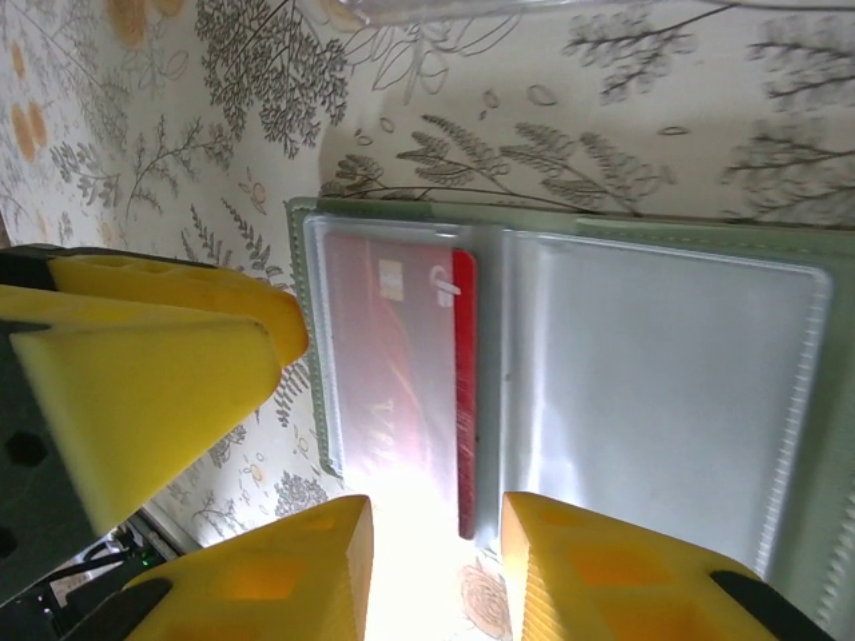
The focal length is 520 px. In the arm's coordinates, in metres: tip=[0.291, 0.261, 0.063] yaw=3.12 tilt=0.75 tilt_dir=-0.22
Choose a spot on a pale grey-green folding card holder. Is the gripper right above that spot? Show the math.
Pale grey-green folding card holder: pixel (653, 389)
Going straight down, the gripper lands at: (559, 426)
Error right in the image ≈ 0.020 m
Error up in the image ≈ 0.014 m
Image right, in the arm's axes = (cos(yaw), sin(yaw)) = (cos(3.12), sin(3.12)) = (-1.000, 0.022)
Image up, in the arm's axes = (-sin(yaw), cos(yaw)) = (-0.022, -1.000)
Move = error right × image right + error up × image up = 0.020 × (-1.000, 0.022) + 0.014 × (-0.022, -1.000) = (-0.020, -0.014) m
Goal = tip + move = (0.291, 0.261) + (-0.020, -0.014) = (0.271, 0.247) m
Length of the move = √((-0.020)² + (-0.014)²) = 0.024 m
Lined up (within 0.02 m)? 0.024 ≥ 0.02, so no
